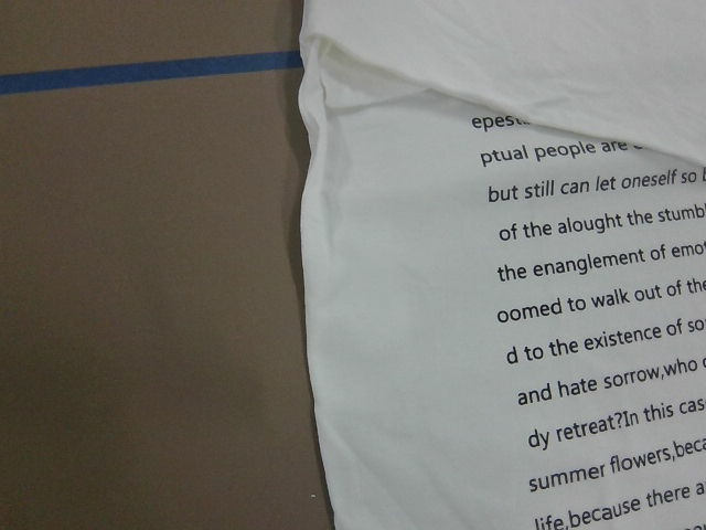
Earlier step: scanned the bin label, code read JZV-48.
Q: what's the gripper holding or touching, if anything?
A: The gripper isn't in view, so I can't see it holding or touching anything.
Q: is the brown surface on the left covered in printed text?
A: No, it isn't.
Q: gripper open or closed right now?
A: Can't tell, no gripper fingers are visible in the frame.
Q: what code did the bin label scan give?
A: JZV-48
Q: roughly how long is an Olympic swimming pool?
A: 50 meters
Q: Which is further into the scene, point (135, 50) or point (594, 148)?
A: Point (594, 148).
